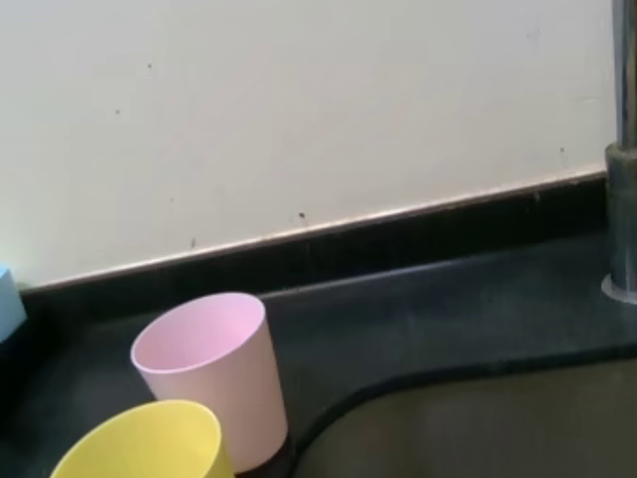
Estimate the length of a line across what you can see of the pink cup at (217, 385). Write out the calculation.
True size ~ 6.6 cm
Edge pixels: (158, 398), (277, 373)
Size in the image = sqrt((277 - 158)**2 + (398 - 373)**2) = 122 px
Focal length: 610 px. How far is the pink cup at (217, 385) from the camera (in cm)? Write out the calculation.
Depth = focal length * true size / size in the image = 610 * 6.6 / 122 = 33.0 cm
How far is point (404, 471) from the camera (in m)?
0.34
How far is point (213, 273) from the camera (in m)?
0.53
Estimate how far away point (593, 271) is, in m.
0.42
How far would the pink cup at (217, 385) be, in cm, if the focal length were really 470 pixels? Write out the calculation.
Depth = focal length * true size / size in the image = 470 * 6.6 / 122 = 25.4 cm
